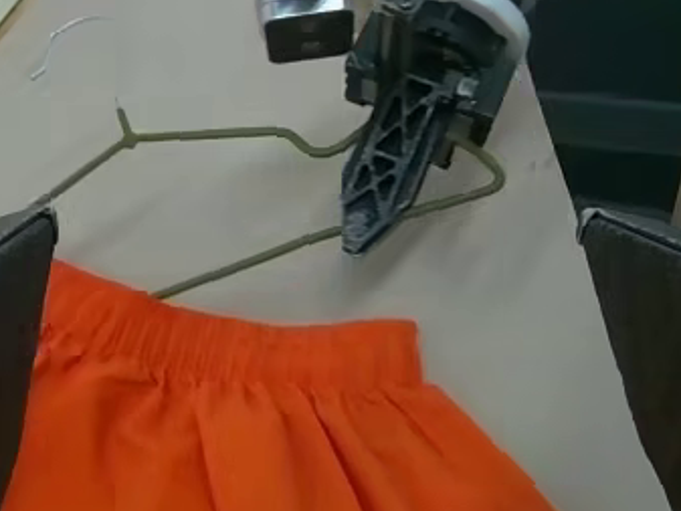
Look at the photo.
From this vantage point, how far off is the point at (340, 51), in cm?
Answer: Measured from the camera, the point at (340, 51) is 33.2 centimeters away.
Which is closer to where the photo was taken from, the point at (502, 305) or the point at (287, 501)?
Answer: Between the point at (502, 305) and the point at (287, 501), the one that comes first in depth is the point at (287, 501).
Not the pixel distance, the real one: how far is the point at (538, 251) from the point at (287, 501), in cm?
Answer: The point at (538, 251) and the point at (287, 501) are 16.6 centimeters apart.
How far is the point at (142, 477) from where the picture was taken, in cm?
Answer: The point at (142, 477) lies at roughly 27.0 centimeters from the camera.
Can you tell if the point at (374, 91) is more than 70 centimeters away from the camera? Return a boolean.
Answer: False
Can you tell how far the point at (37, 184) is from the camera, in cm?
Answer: Relative to the camera, the point at (37, 184) sits at a depth of 42.7 centimeters.
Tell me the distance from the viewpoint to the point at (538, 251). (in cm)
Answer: The z-distance from the camera to the point at (538, 251) is 36.1 centimeters.
